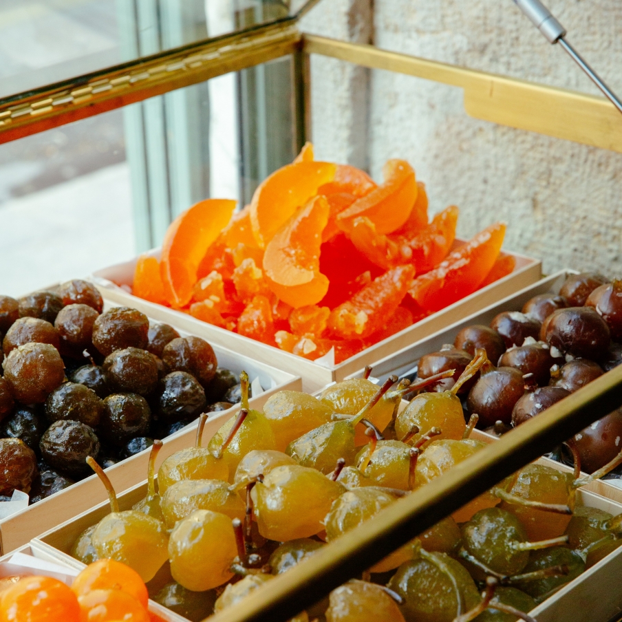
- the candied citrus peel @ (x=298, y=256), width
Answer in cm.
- Around 3.3 centimeters across.
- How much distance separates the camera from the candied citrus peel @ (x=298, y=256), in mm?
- Estimated at 773 millimeters.
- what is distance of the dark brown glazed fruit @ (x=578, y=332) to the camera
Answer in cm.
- About 68.6 centimeters.
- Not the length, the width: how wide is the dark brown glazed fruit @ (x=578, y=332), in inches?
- It measures about 1.4 inches.
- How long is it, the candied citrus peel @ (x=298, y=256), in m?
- Roughly 0.068 meters at its longest.
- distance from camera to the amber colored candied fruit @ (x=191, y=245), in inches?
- The amber colored candied fruit @ (x=191, y=245) sits about 32.3 inches away.
